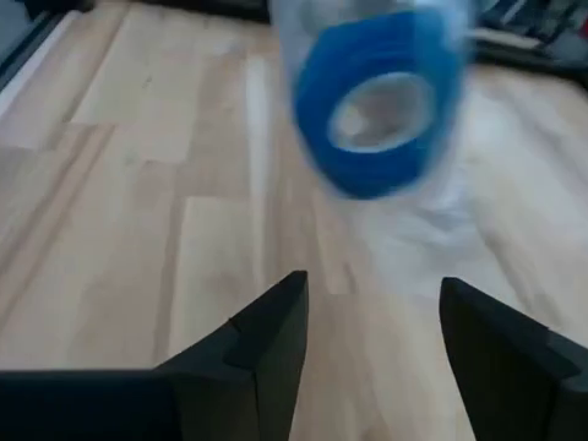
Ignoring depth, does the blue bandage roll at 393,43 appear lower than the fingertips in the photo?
No.
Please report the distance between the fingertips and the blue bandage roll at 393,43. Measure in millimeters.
72 millimeters, roughly.
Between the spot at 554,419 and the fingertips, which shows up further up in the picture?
In the picture, the fingertips appear further up.
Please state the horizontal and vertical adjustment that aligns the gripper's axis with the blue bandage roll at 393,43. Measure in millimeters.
Shift 5 millimeters right and 64 millimeters up.
